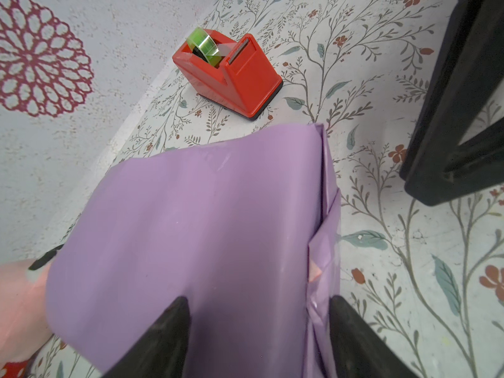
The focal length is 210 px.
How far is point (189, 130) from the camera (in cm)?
32.5
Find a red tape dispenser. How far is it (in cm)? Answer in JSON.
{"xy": [227, 68], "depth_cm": 21.5}
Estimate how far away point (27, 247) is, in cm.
37.3
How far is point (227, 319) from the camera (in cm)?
8.7
